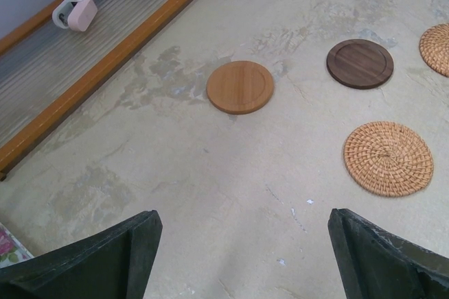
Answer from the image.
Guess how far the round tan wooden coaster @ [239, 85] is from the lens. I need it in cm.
About 39.5 cm.

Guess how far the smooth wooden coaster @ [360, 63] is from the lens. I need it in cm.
About 40.2 cm.

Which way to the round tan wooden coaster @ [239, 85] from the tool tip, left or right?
Left.

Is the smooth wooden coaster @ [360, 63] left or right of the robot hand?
Right.

